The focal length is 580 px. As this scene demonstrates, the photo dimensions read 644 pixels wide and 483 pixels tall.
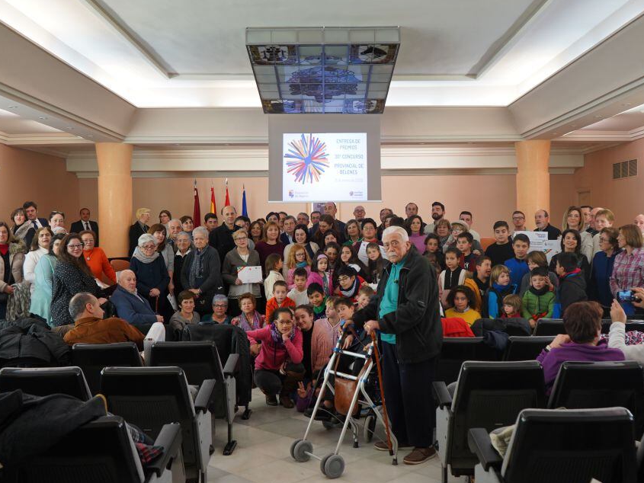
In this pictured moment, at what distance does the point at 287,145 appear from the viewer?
29.7 feet

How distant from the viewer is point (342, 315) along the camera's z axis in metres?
5.04

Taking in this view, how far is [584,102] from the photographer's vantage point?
729 centimetres

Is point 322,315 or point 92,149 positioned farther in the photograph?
point 92,149

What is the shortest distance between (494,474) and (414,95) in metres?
7.75

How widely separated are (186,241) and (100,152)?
3.57 metres

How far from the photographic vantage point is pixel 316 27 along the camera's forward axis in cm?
634

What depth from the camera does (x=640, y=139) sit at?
1077 centimetres

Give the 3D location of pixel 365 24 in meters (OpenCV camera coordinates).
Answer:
(0.48, -2.38, 6.30)

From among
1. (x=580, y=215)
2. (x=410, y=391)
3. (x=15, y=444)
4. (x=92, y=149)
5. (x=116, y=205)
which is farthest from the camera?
(x=92, y=149)

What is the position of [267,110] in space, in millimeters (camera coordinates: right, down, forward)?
(-795, -1908, 8394)

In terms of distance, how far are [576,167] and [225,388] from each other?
11663 mm

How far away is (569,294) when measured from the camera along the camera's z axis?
525 centimetres

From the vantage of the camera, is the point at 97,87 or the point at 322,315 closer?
the point at 322,315

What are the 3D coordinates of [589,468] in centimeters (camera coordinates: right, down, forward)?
(95, 81, 206)

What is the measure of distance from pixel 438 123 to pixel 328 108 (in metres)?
1.97

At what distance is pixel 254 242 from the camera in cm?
779

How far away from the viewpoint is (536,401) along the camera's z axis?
114 inches

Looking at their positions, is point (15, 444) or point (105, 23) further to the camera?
point (105, 23)

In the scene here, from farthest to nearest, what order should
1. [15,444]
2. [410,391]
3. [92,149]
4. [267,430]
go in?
[92,149] → [267,430] → [410,391] → [15,444]

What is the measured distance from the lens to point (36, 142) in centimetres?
1095

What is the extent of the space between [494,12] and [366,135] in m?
3.33

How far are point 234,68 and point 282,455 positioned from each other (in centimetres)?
569
